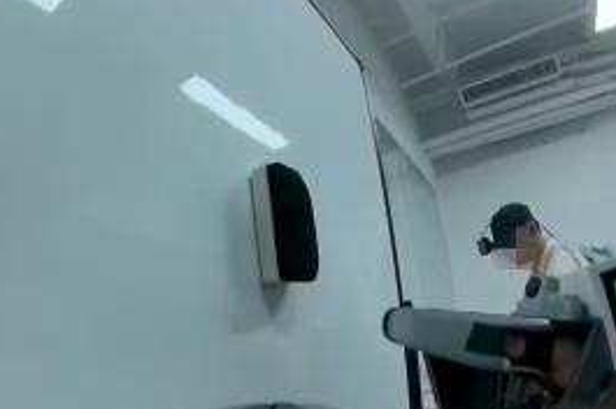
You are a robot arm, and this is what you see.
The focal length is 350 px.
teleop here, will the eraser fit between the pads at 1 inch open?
No

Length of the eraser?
~4.3 inches

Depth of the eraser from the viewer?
~11.7 inches

